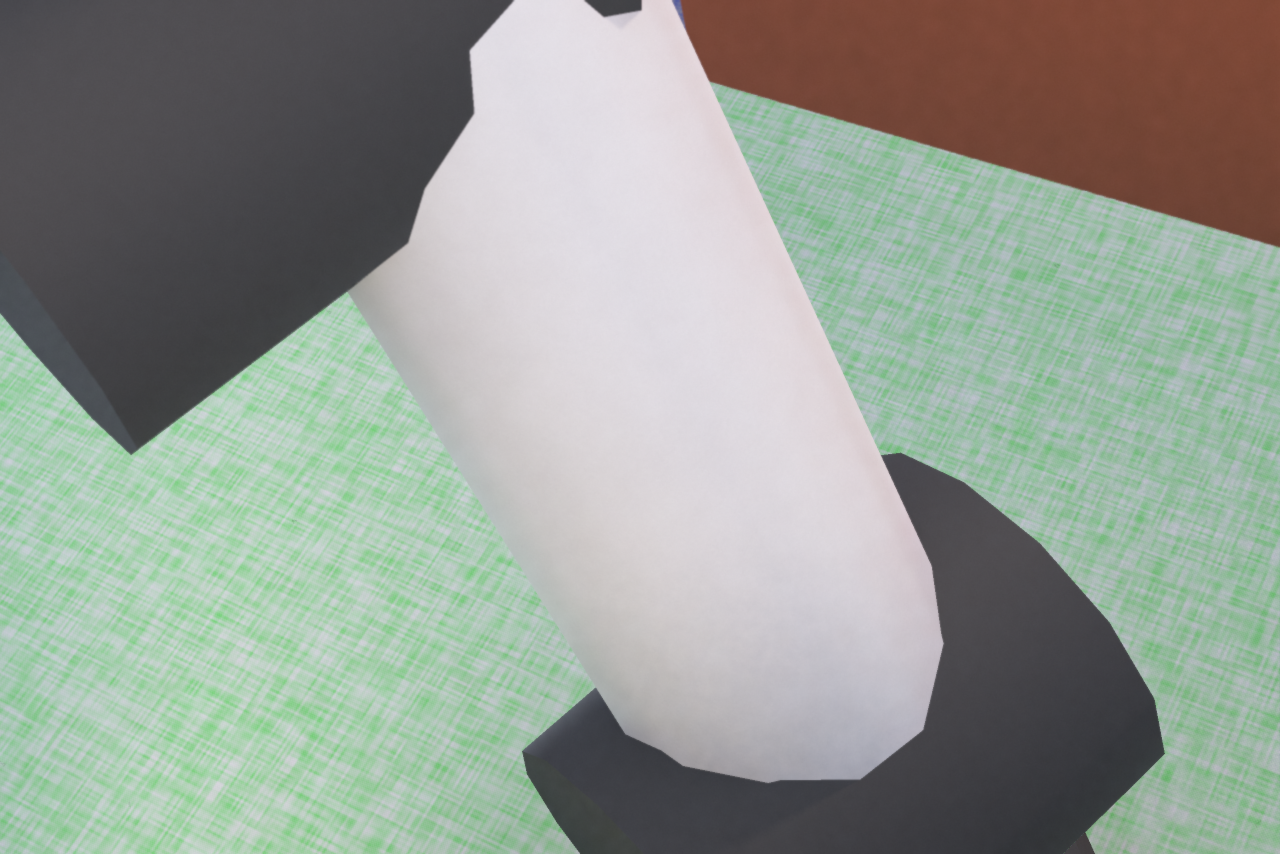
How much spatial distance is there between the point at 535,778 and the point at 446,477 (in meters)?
0.22

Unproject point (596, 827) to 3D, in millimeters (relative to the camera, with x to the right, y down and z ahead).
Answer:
(-9, 79, 388)

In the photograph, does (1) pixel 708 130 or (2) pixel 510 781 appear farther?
(2) pixel 510 781

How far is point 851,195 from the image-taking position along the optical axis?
0.66m

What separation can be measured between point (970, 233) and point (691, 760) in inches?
12.41

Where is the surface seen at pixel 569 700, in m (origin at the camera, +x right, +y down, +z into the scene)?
(-0.020, 0.079, 0.568)

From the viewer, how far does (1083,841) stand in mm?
488

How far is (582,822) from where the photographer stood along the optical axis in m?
0.40

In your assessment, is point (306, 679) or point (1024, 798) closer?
point (1024, 798)

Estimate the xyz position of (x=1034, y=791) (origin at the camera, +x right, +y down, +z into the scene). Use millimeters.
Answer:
(76, 70, 378)

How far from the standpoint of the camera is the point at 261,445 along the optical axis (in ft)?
2.09

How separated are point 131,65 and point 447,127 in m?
0.05

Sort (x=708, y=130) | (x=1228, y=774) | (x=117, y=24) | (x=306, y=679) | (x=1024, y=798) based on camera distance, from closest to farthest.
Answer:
(x=117, y=24)
(x=708, y=130)
(x=1024, y=798)
(x=1228, y=774)
(x=306, y=679)

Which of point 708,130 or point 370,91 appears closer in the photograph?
point 370,91

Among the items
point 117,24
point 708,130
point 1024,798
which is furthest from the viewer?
point 1024,798

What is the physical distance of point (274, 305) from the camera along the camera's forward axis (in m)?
0.28

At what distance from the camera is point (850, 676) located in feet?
1.17

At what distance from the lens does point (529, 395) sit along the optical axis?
0.31 metres

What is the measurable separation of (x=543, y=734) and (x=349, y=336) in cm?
28.0

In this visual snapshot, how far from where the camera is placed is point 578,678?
0.57 meters

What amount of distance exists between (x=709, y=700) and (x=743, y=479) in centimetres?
4.7

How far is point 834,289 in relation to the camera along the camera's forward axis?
63.5 cm
